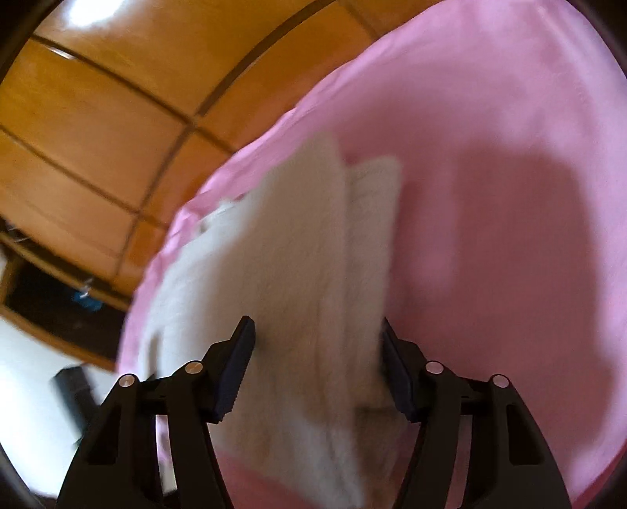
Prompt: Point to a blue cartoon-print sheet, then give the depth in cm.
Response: I can't answer that: there isn't a blue cartoon-print sheet in the photo.

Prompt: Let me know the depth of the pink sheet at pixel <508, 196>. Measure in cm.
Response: Around 10.5 cm

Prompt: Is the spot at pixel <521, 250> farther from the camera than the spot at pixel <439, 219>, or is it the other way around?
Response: The spot at pixel <439, 219>

